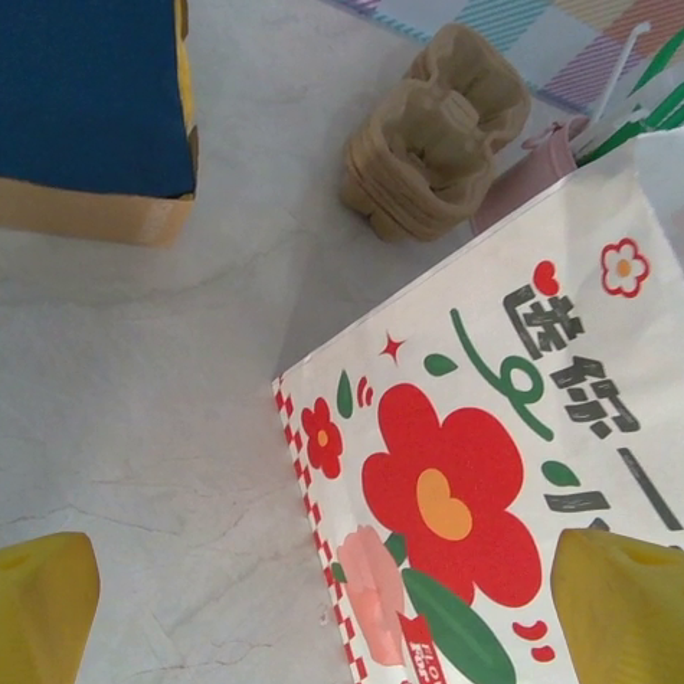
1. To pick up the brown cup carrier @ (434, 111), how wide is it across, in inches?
4.1 in
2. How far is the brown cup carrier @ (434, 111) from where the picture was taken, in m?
0.442 m
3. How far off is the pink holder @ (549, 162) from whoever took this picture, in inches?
18.4 in
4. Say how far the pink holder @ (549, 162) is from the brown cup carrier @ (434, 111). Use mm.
109 mm
